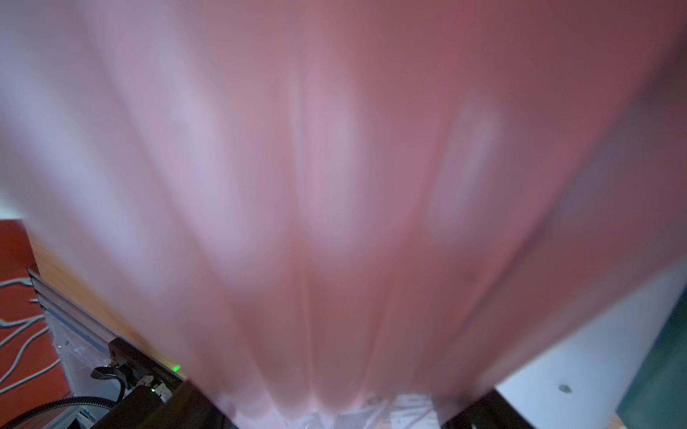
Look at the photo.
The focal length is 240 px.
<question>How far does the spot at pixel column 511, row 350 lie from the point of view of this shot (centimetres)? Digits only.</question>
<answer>11.1</answer>
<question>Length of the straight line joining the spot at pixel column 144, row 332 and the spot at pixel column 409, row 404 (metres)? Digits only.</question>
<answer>0.331</answer>
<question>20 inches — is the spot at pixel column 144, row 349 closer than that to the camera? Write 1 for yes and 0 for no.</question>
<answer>1</answer>
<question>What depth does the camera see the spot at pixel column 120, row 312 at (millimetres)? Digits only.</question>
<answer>290</answer>
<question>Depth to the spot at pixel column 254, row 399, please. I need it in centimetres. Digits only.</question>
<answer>6.9</answer>
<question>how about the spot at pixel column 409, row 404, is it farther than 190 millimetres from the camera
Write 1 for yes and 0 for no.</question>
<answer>0</answer>
